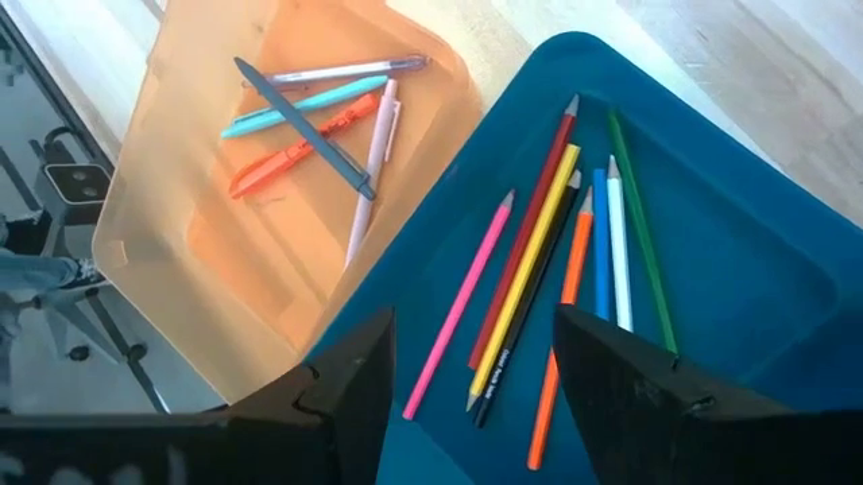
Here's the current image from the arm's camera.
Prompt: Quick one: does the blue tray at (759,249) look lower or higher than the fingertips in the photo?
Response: The blue tray at (759,249) is higher in the photo.

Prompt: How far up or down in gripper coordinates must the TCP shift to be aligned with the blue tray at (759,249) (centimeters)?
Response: The TCP, moving up or down in the tool frame to center on the blue tray at (759,249), needs to go 2.2 cm down.

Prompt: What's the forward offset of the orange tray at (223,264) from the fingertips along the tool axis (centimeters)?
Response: 23.3 cm from the fingertips.

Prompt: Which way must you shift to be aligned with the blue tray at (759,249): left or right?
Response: Right for the blue tray at (759,249).

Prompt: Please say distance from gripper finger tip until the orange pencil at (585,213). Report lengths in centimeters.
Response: The fingertips are 15.2 cm from the orange pencil at (585,213).

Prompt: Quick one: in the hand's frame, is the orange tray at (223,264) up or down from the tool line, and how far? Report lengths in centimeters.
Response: For the arm to point straight at the orange tray at (223,264), its up/down shift in the gripper frame is 8.5 cm down.

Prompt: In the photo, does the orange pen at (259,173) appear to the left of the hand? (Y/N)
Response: Y

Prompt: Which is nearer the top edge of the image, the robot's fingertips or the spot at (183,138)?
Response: The spot at (183,138) is nearer the top of the image than the robot's fingertips.

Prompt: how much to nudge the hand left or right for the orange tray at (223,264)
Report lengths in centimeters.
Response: 18.2 cm left or so.

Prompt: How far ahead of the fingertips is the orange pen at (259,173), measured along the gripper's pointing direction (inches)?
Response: Estimated 9.0 in.

